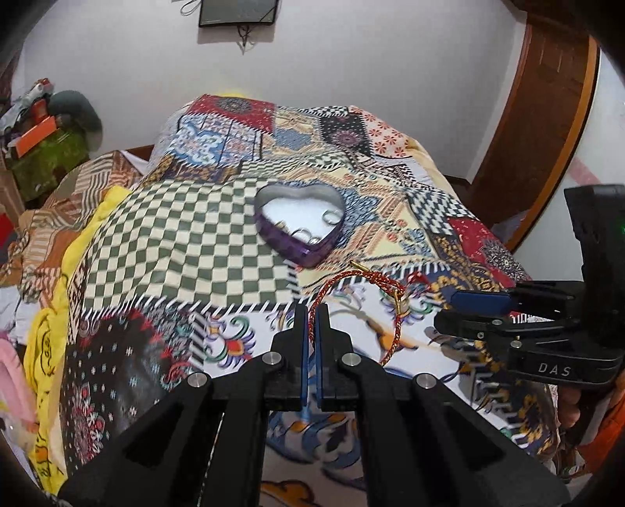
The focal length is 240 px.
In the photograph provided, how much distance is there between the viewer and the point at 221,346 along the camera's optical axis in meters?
0.164

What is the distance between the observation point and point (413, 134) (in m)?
1.544

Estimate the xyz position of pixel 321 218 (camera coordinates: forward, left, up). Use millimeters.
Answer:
(259, -9, 36)

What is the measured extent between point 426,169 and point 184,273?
639 mm

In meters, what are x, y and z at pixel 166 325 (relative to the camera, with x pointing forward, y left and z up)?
(0.154, 0.113, -0.057)

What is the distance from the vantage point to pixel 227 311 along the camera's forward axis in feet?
0.626

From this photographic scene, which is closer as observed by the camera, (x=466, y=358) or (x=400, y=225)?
(x=466, y=358)

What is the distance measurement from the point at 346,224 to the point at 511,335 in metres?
0.221

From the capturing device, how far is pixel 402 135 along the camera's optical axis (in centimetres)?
66.7

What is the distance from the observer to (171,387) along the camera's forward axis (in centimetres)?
12.5

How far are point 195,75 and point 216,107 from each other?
0.821 meters

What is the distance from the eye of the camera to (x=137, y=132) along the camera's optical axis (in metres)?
1.061

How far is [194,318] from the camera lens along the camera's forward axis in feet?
0.555

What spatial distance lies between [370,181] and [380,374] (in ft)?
1.078

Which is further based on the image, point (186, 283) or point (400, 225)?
point (400, 225)

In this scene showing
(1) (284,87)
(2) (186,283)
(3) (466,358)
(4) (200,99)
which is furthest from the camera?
(1) (284,87)

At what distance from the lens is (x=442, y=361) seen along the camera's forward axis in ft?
0.469

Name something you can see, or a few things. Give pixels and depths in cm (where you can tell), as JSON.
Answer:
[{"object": "patchwork quilt", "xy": [188, 242], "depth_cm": 22.8}, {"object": "thin red-and-gold braided thread bracelet", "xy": [354, 308]}]
